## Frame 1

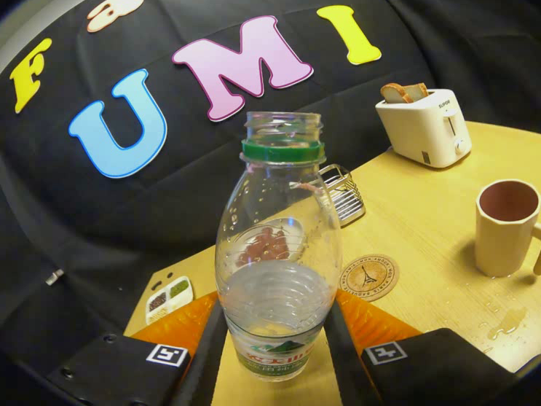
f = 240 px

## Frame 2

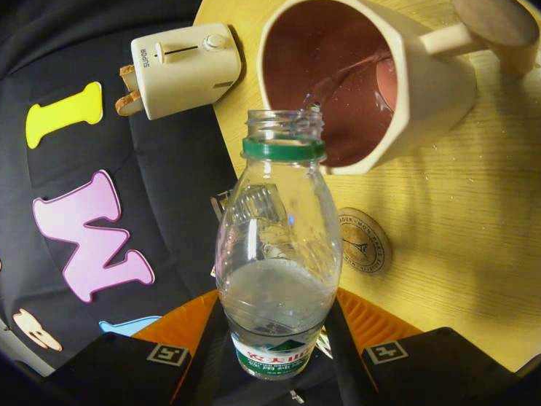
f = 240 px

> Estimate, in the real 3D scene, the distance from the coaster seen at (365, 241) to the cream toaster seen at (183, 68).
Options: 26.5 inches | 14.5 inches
14.5 inches
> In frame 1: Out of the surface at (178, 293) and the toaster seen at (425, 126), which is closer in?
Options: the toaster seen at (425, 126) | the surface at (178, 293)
the toaster seen at (425, 126)
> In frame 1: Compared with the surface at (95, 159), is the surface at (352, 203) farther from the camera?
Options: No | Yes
No
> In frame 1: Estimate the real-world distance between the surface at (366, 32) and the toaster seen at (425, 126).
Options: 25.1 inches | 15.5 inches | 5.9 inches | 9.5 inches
25.1 inches
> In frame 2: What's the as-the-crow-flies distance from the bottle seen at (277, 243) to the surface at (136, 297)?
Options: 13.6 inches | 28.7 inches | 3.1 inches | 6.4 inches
28.7 inches
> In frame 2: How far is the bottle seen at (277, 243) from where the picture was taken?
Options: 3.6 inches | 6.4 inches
3.6 inches
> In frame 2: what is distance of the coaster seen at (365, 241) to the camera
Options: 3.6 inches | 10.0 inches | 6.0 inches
10.0 inches
